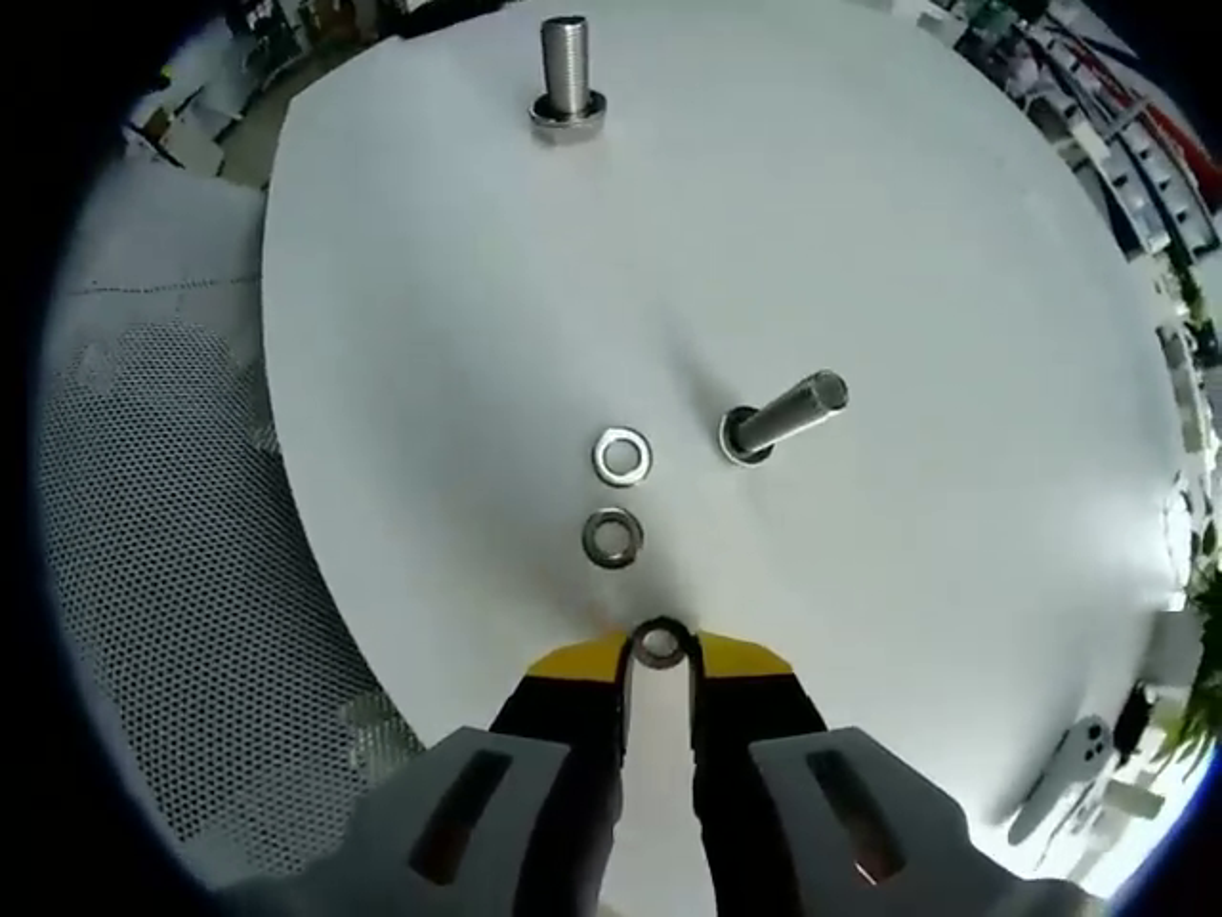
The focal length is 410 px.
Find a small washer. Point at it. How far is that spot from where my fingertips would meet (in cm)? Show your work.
Where the fingertips would meet: at (676, 628), depth: about 12.8 cm
Small washer: at (617, 434), depth: about 13.3 cm
Ahead = object depth - fingertip depth = 13.3 - 12.8 = 0.5 cm
Right of the fingertips: about -1.9 cm
Down from the fingertips: about -6.5 cm
Straight-line distance = sqrt(ahead^2 + right^2 + down^2) = sqrt(0.5^2 + (-1.9)^2 + (-6.5)^2) = 6.8 cm
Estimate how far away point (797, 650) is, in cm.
13.0
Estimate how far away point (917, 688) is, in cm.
13.1
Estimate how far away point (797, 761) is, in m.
0.053
